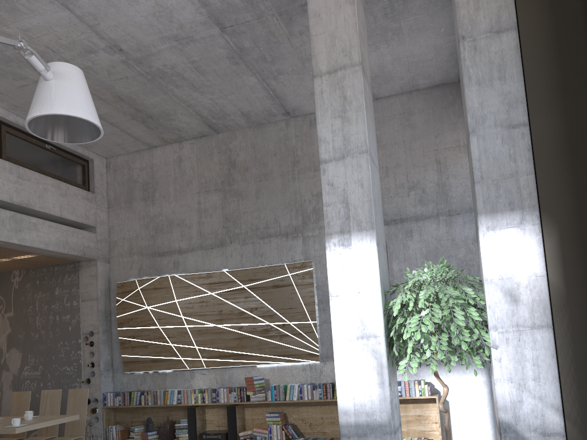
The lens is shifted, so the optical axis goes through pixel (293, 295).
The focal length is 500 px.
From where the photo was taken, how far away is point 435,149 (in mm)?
7117

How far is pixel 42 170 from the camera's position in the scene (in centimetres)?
763

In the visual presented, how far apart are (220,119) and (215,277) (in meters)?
2.44

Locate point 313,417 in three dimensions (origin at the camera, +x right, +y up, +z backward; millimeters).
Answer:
(291, -1794, -7409)

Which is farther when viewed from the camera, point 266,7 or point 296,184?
point 296,184

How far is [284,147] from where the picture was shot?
25.8ft

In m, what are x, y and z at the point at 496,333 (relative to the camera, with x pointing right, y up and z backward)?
(1.43, -0.26, -3.54)

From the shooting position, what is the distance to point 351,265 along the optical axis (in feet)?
12.8

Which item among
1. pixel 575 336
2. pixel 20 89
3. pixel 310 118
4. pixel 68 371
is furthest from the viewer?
pixel 68 371

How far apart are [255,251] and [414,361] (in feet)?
15.1

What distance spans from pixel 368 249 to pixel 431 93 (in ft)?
14.4

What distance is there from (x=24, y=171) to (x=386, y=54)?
5240 mm

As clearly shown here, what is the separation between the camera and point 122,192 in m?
8.78

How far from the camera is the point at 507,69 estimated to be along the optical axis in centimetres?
364

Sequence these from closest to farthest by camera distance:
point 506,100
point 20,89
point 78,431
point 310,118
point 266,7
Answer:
point 506,100 < point 266,7 < point 20,89 < point 78,431 < point 310,118

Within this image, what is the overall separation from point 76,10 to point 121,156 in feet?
12.7

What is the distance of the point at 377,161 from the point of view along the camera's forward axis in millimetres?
4354

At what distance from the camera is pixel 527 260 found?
3.51 m

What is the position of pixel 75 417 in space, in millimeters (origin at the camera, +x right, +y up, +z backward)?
(-2845, -1600, -6574)

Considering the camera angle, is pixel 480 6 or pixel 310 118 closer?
pixel 480 6

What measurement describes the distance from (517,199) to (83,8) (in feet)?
15.0

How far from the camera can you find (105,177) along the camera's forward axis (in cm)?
888
